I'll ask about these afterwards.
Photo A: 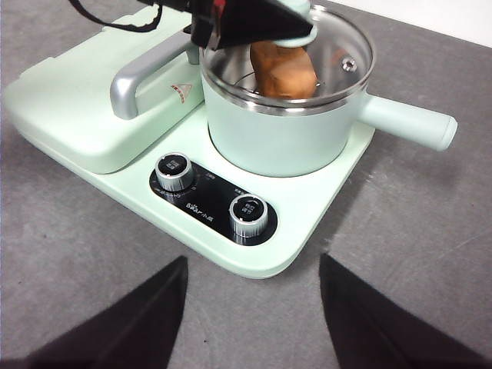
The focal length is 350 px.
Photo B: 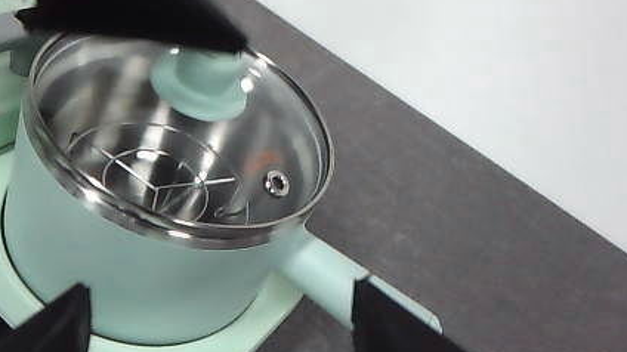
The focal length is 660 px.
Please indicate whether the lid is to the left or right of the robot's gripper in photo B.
Left.

